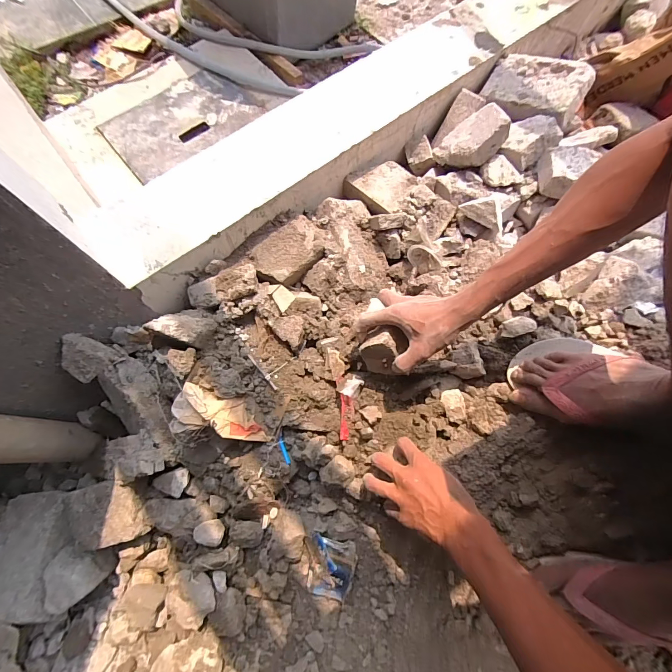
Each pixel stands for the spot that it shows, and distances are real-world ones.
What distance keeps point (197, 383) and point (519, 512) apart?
509 millimetres

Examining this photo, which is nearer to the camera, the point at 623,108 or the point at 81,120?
the point at 623,108

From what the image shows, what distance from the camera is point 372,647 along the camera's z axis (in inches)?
20.53

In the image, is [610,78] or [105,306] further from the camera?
[610,78]

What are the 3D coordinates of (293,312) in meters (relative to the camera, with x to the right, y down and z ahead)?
(-0.074, -0.041, 0.612)

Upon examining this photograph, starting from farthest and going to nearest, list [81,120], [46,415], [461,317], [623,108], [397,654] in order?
1. [81,120]
2. [623,108]
3. [46,415]
4. [397,654]
5. [461,317]

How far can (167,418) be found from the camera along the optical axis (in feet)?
1.852

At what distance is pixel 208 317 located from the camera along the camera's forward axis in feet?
1.925

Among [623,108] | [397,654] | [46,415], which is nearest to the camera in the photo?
[397,654]

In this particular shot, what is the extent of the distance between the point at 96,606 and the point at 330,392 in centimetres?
57.6

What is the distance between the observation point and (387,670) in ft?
1.672

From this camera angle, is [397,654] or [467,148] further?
[467,148]

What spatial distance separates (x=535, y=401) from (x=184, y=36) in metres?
1.264

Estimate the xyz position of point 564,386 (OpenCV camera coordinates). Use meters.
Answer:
(0.301, 0.067, 0.461)

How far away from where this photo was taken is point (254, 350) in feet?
1.938

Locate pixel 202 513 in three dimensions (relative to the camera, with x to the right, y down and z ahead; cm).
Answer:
(-20.8, 27.7, 54.4)

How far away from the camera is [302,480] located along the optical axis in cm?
57.7

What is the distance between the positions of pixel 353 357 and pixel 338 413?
0.093 metres

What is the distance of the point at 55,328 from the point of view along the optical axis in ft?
1.649

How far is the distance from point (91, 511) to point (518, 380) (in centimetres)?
70.4

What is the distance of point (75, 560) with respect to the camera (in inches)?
23.16

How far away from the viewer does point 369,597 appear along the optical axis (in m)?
0.536

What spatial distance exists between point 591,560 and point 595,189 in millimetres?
445
